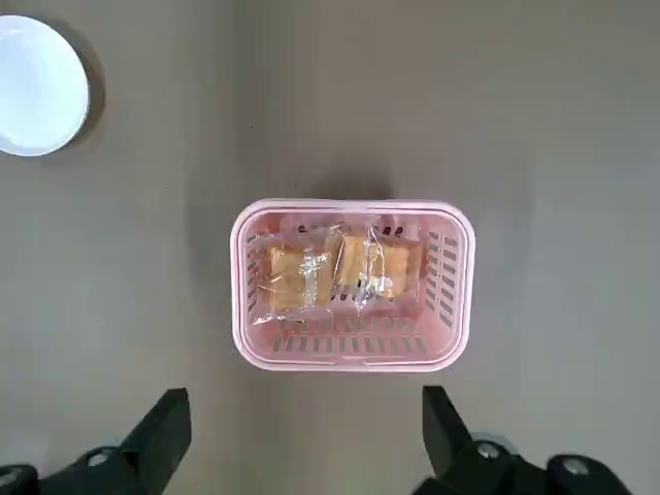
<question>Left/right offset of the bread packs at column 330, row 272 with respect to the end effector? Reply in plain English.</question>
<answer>0.6 cm to the right, roughly.</answer>
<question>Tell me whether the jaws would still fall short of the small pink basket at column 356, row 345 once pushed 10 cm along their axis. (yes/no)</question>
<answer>yes</answer>
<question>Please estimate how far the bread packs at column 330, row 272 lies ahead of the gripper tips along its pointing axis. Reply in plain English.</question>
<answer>It's 33.4 cm.</answer>
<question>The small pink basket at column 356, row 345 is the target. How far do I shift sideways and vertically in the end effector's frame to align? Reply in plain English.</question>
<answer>Shift 4.0 cm to the right and 11.2 cm down.</answer>
